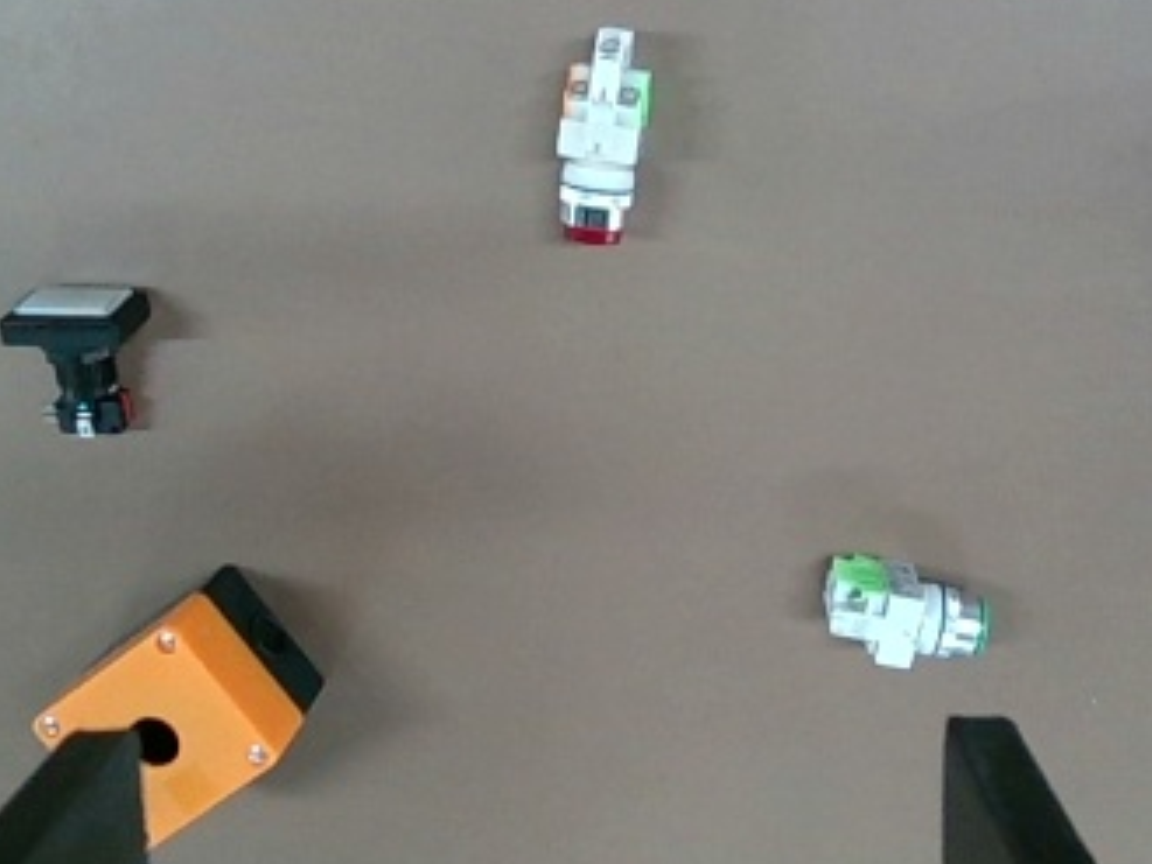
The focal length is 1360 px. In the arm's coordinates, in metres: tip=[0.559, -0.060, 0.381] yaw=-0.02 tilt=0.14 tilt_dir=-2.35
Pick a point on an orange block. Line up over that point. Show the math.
Orange block: at (211, 683)
Where the gripper would land: (703, 214)
Offset right in the picture ≈ -0.191 m
Offset up in the picture ≈ -0.174 m
Picture right, in the arm's axes = (cos(yaw), sin(yaw)) = (cos(-0.02), sin(-0.02)) = (1.000, -0.020)
Picture up, in the arm's axes = (-sin(yaw), cos(yaw)) = (0.020, 1.000)
Move = offset right * picture right + offset up * picture up = -0.191 * (1.000, -0.020) + (-0.174) * (0.020, 1.000) = (-0.194, -0.170) m
Target = tip + move = (0.559, -0.060) + (-0.194, -0.170) = (0.365, -0.230) m
Length of the move = sqrt((-0.194)^2 + (-0.170)^2) = 0.258 m
Lined up already (within 0.02 m)? 0.258 >= 0.02, so no
